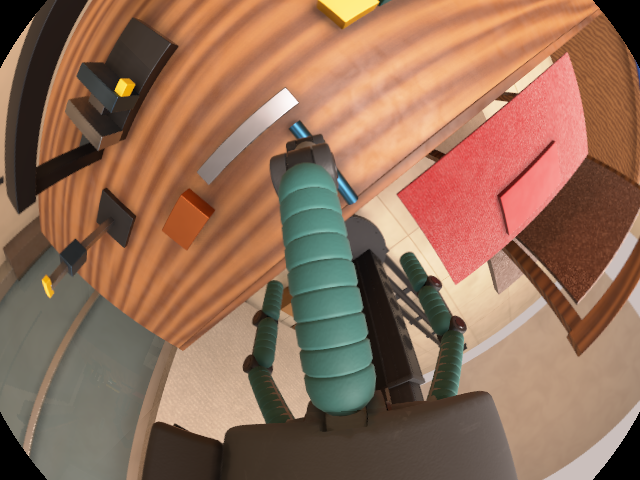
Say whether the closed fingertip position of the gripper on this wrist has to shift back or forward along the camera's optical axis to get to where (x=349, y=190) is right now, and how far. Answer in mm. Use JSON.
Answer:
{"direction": "forward", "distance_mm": 128}

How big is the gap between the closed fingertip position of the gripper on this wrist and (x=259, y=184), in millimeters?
188

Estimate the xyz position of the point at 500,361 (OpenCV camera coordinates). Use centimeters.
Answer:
(297.4, 200.2, 233.4)

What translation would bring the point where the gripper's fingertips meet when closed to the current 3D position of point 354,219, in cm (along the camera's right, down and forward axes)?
(13.4, -8.6, 73.3)

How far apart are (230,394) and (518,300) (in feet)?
10.379

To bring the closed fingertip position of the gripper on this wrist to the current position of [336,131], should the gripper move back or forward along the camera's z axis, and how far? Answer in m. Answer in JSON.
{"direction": "forward", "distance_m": 0.098}

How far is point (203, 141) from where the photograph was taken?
26.7cm

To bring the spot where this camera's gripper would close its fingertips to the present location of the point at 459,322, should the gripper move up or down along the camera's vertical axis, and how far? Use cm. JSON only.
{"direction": "down", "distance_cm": 5.5}

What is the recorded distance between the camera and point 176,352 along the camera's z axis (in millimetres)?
837

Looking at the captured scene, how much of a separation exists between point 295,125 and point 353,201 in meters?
0.135

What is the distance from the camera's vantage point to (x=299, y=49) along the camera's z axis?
0.678 feet

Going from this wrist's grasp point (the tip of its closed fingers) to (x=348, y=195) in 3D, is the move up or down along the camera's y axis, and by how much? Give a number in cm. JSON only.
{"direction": "up", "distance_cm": 6.4}

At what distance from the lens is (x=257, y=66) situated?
21.6 cm

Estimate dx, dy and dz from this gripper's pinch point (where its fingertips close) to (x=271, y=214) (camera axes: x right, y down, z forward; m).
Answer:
(-0.087, -0.040, 0.164)

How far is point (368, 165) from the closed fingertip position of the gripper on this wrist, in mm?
177

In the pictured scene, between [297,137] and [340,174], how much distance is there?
0.256 feet

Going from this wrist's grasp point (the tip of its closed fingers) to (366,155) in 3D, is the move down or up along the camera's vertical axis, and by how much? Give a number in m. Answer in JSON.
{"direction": "up", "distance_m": 0.121}

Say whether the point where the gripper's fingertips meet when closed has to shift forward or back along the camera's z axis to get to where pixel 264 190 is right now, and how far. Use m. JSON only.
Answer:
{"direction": "forward", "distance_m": 0.141}

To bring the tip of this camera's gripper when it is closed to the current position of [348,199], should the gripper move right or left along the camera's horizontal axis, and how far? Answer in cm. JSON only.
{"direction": "right", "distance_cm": 3.1}

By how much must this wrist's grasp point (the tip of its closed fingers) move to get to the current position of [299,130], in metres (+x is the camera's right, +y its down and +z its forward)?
(-0.036, -0.139, 0.078)
